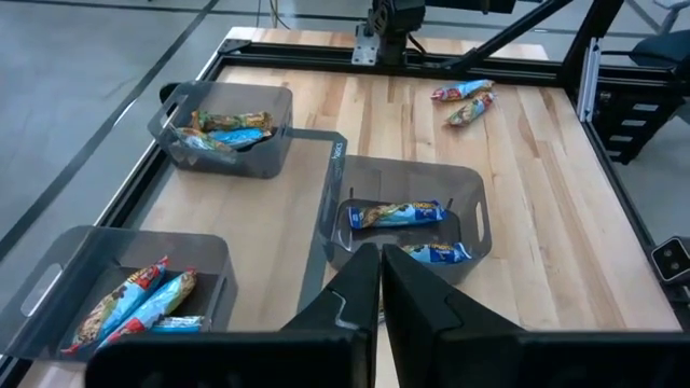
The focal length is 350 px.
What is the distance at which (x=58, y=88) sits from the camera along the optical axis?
215.0 cm

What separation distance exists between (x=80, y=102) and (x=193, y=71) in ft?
2.218

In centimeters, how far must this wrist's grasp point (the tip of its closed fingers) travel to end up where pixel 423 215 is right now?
37.3

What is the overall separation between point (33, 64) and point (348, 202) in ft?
9.581

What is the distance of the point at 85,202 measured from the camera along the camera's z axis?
5.214 ft

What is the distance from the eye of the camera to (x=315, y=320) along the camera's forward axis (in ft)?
0.199

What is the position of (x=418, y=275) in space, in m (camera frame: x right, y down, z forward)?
(0.017, 0.018, 0.081)

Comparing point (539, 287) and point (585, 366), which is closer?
point (585, 366)

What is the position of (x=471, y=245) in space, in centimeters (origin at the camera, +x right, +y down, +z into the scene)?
(15.8, 6.1, 44.6)

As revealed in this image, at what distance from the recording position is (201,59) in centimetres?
236.1

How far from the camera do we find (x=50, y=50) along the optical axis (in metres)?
2.435

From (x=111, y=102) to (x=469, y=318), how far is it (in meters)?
2.535

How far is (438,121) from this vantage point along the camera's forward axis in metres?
0.641

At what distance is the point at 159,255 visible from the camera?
42.2 cm

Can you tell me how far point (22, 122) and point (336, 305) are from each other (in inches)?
104.88

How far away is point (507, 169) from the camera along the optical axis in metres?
0.564

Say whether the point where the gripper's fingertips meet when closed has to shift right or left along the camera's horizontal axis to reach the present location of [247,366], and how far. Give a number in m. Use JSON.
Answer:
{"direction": "left", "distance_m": 0.020}

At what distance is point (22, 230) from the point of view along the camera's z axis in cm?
149.1

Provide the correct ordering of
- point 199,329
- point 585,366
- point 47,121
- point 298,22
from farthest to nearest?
point 298,22, point 47,121, point 199,329, point 585,366

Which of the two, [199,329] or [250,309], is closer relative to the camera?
[199,329]

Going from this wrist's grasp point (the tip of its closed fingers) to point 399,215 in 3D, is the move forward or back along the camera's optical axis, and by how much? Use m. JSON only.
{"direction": "forward", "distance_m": 0.361}

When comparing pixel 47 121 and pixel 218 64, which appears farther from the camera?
pixel 47 121

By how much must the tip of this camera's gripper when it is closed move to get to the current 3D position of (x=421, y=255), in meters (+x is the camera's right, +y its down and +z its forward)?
(0.080, 0.053, 0.321)

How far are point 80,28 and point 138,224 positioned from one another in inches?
121.25

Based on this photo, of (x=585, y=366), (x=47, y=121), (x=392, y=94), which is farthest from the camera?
(x=47, y=121)

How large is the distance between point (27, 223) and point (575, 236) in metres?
2.005

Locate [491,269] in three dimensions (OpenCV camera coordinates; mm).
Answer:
(184, 94, 448)
